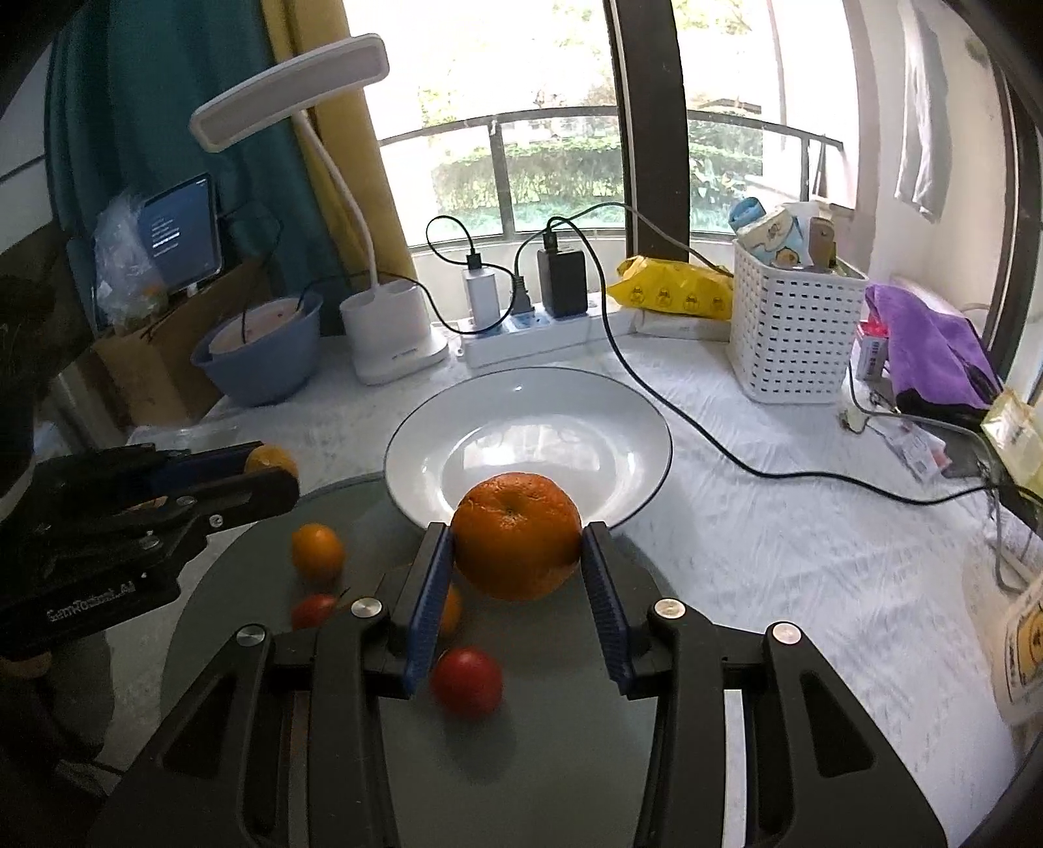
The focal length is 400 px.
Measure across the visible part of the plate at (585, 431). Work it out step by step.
Real size ≈ 17.8 cm
Edges: (388, 447), (671, 446)
Size in the image = √((671 − 388)² + (447 − 446)²) = 283 px
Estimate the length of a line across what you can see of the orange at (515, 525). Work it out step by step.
Real size ≈ 4.0 cm
Edges: (515, 472), (515, 599)
Size in the image = 599 − 472 = 127 px
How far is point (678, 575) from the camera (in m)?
0.189
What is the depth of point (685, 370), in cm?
33.6
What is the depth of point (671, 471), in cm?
24.7
